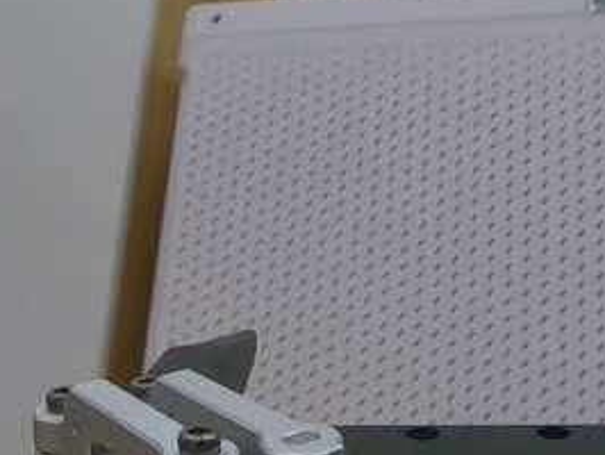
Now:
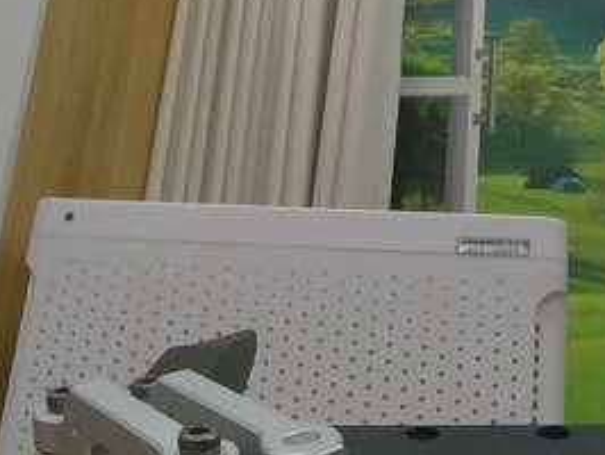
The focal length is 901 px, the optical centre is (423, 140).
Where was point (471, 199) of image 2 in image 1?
hidden
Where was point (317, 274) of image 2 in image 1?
[451, 45]
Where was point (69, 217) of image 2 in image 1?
[216, 19]
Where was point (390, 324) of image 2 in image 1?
[524, 82]
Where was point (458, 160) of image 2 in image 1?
hidden
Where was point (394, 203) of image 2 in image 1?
hidden
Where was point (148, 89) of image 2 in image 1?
out of view
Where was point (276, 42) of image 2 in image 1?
out of view
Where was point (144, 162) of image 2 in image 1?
hidden
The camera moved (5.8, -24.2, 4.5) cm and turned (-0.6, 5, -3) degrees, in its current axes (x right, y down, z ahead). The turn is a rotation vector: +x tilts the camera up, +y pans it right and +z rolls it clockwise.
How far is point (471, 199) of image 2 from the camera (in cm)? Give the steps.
Same point in image 1: hidden, so can't triangulate
Depth ≈ 143.2 cm
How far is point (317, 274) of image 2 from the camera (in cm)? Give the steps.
Same point in image 1: (451, 45)
Lens distortion: small
Corrected for the turn = (451, 45) rotated by (0.6, -5, 3) degrees = (378, 35)
Parallax in y = 35 − 274 = -239 px
Pixels from centre = 35 − 140 = -105 px
Depth = (focal length × move down − pixels from centre × move ahead) / parallax = (901 × (-24.2) − (-105) × 4.5) / (-239) = (-21804.2 − (-472.5)) / (-239) = -21331.7 / (-239) = 89.3 cm
